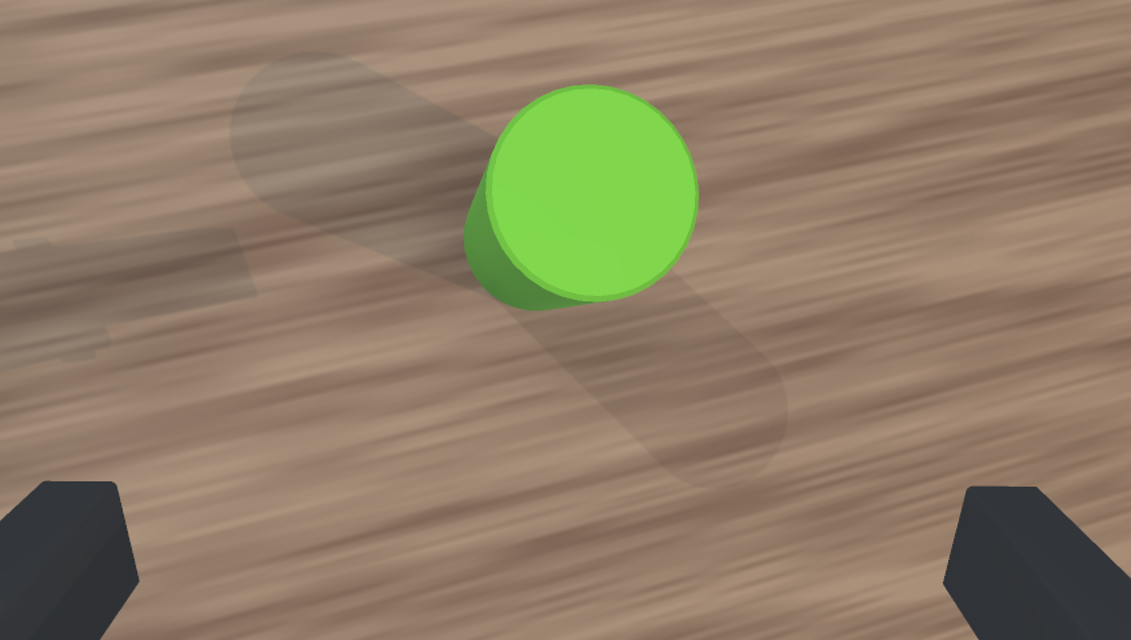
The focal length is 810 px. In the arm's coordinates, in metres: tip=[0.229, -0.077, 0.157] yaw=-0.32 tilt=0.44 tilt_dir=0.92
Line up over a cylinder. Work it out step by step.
Cylinder: pixel (582, 202)
Going straight down, the gripper lands at: (471, 411)
Error right in the picture ~ 0.016 m
Error up in the picture ~ 0.045 m
Picture right, in the arm's axes = (cos(yaw), sin(yaw)) = (cos(-0.32), sin(-0.32)) = (0.949, -0.315)
Picture up, in the arm's axes = (-sin(yaw), cos(yaw)) = (0.315, 0.949)
Move = error right * picture right + error up * picture up = 0.016 * (0.949, -0.315) + 0.045 * (0.315, 0.949) = (0.029, 0.038) m
Target = tip + move = (0.229, -0.077) + (0.029, 0.038) = (0.258, -0.039) m
Distance to move = sqrt(0.029**2 + 0.038**2) = 0.048 m
Lined up before moving (within 0.02 m)? 0.048 >= 0.02, so no
